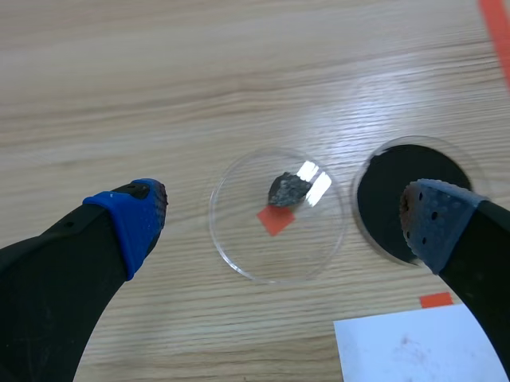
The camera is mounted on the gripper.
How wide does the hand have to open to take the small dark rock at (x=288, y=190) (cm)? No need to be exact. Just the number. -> 2
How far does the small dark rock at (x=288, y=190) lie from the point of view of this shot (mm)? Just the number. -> 205
